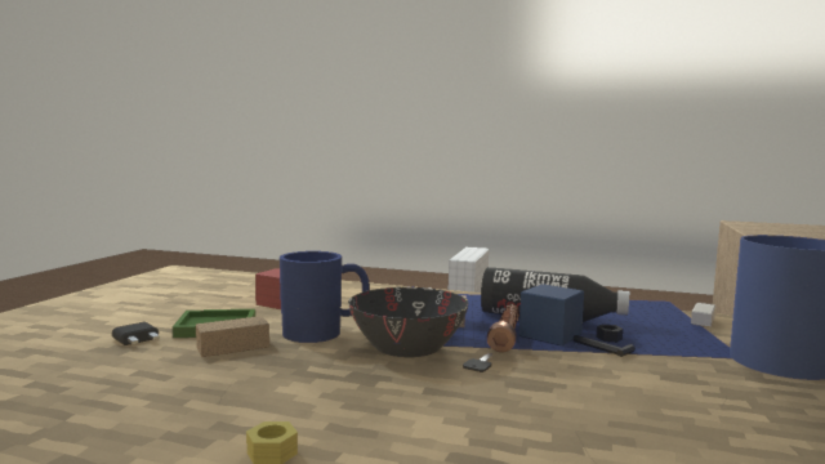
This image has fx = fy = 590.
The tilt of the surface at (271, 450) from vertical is 0°.
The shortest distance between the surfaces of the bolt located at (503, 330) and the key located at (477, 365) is 0.9 cm.
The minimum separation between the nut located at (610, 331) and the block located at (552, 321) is 1.7 cm.
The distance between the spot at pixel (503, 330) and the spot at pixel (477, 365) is 5.8 cm.
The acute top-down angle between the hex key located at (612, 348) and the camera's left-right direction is 49°.
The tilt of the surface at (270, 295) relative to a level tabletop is 90°.
